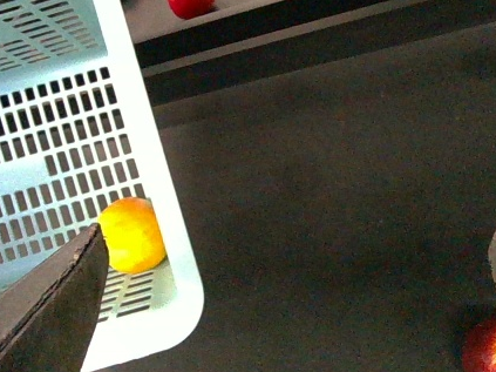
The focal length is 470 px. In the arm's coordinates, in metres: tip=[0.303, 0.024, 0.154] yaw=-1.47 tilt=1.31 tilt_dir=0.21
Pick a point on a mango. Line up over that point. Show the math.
Mango: pixel (131, 234)
Going straight down, the gripper lands: below the image
Offset right in the image ≈ -0.197 m
Offset up in the image ≈ 0.160 m
Image right, in the arm's axes = (cos(yaw), sin(yaw)) = (cos(-1.47), sin(-1.47)) = (0.101, -0.995)
Image up, in the arm's axes = (-sin(yaw), cos(yaw)) = (0.995, 0.101)
Move = offset right · image right + offset up · image up = -0.197 · (0.101, -0.995) + 0.160 · (0.995, 0.101) = (0.139, 0.212) m
New position = tip + move = (0.303, 0.024) + (0.139, 0.212) = (0.442, 0.236) m
Length of the move = √(0.139² + 0.212²) = 0.254 m
Already lined up (within 0.02 m)? 0.254 ≥ 0.02, so no
